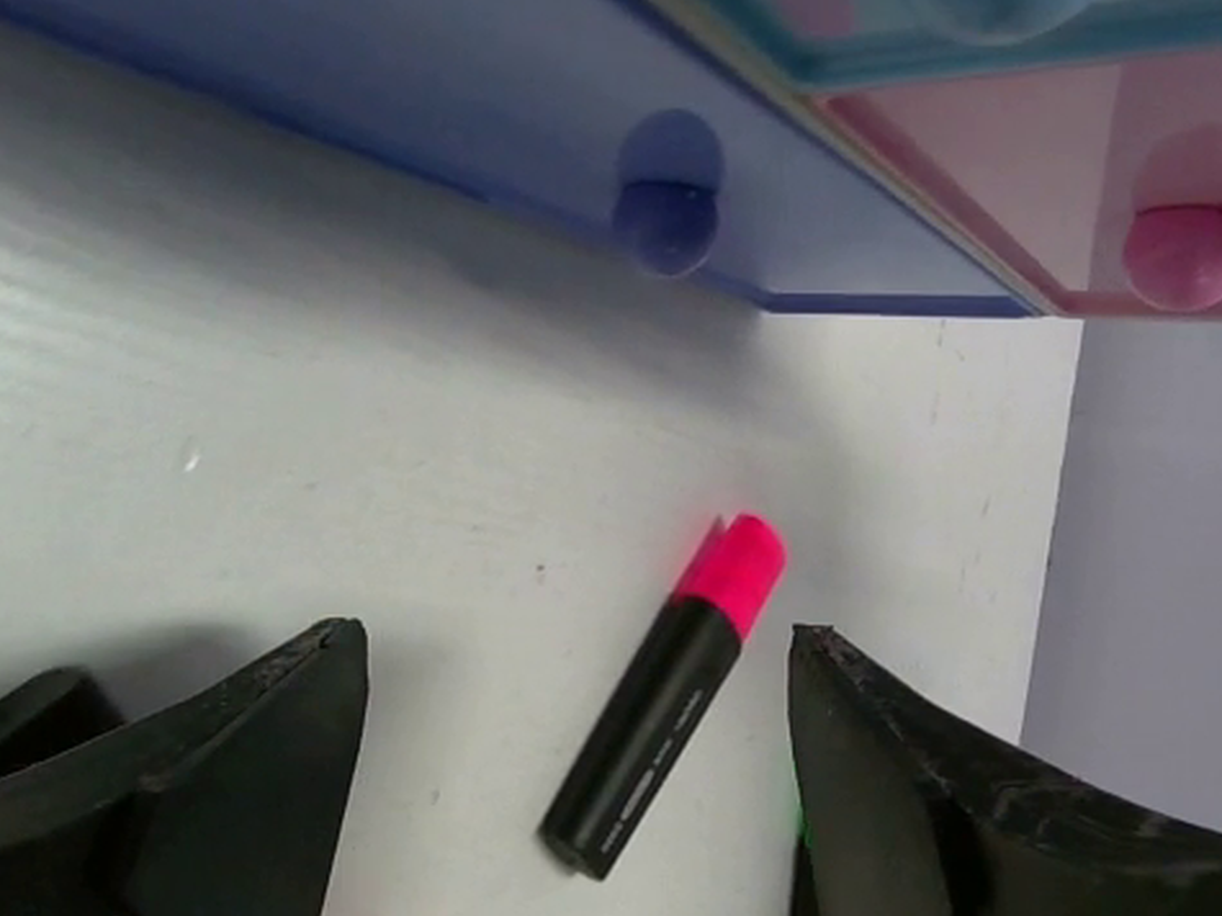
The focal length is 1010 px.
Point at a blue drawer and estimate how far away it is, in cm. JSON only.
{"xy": [441, 42], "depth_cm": 12.2}
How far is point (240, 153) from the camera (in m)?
0.156
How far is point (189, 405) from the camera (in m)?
0.155
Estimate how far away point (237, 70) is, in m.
0.139
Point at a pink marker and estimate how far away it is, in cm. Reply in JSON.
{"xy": [688, 654], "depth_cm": 26.2}
